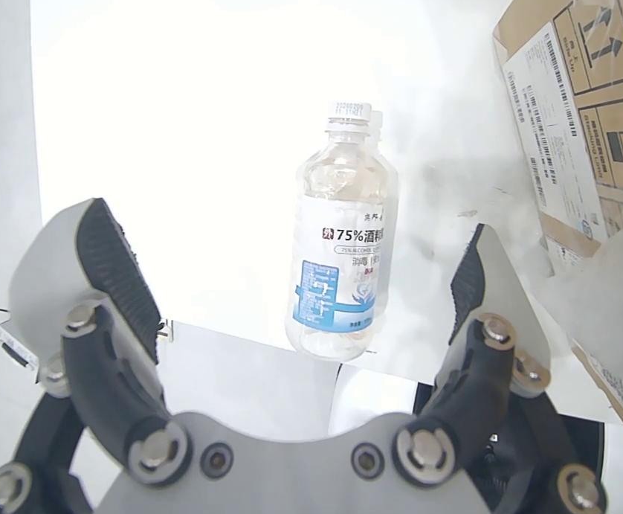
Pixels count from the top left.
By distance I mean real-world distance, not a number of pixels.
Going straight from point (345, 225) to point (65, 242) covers 6.5 in.
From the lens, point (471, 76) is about 9.3 in away.
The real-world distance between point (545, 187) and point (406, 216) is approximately 3.9 in.
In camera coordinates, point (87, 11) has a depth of 11.5 in.
